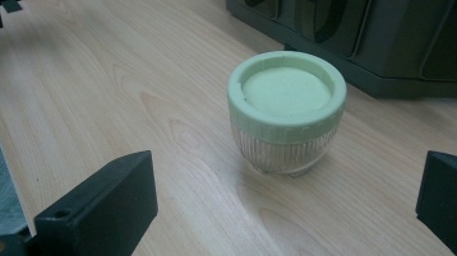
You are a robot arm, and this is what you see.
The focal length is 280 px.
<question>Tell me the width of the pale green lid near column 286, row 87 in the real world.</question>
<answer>about 2.9 in</answer>
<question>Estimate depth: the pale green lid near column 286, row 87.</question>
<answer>about 7.7 in</answer>
